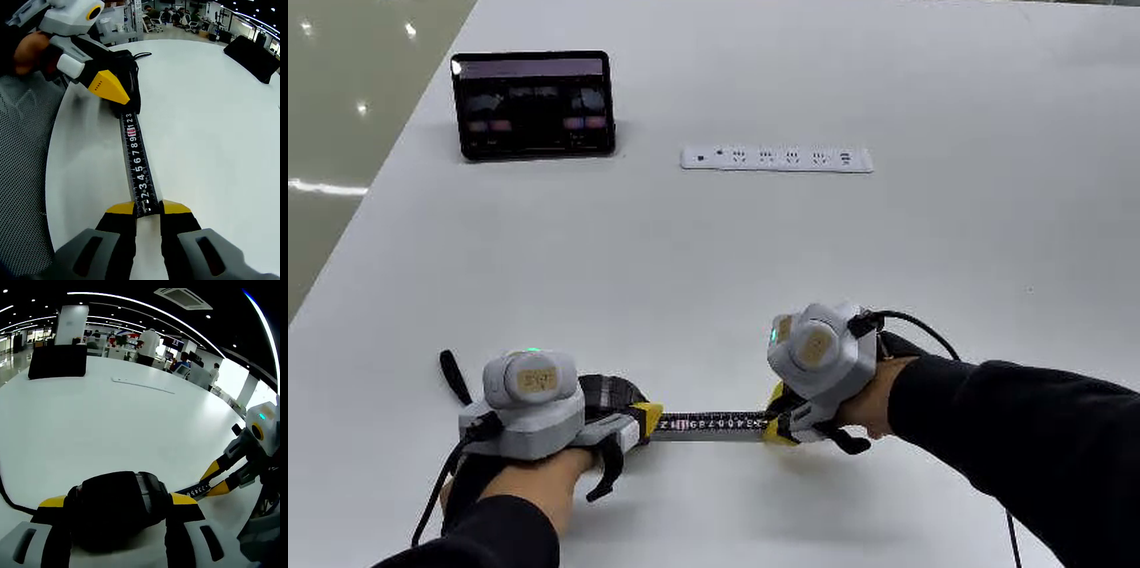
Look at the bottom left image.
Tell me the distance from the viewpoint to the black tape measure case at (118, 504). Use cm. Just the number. 5.9
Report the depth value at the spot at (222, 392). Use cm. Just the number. 456.6
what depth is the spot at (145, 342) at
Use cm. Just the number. 237.2
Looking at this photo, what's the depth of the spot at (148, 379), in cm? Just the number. 57.1
